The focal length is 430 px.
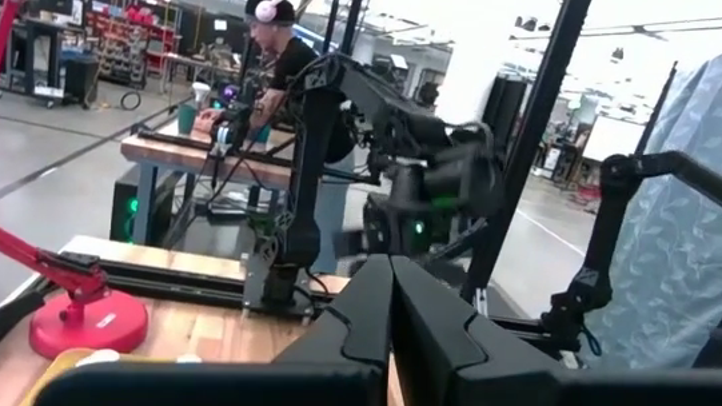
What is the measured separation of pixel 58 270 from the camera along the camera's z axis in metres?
0.54

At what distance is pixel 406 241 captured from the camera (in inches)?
18.94

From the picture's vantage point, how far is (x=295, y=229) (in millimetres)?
727

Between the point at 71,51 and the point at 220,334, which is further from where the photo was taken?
the point at 71,51

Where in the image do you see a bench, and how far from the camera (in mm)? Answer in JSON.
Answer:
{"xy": [226, 164], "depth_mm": 1715}

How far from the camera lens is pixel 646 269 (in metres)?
2.16

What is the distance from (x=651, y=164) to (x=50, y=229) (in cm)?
287.9

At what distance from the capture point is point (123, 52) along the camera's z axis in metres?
5.09

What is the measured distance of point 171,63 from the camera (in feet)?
16.89

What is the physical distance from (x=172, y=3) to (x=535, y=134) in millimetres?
5273

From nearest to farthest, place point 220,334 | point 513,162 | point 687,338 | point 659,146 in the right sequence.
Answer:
point 220,334, point 513,162, point 687,338, point 659,146

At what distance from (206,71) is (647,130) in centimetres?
446.6

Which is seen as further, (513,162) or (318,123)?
(513,162)

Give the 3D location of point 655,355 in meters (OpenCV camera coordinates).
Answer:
(1.412, 0.733, 2.088)

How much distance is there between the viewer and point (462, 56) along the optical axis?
14.272ft

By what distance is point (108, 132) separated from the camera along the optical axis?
4.49m

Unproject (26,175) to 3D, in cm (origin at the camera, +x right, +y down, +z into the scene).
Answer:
(-244.5, -20.0, 305.0)

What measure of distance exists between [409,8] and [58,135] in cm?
378.8
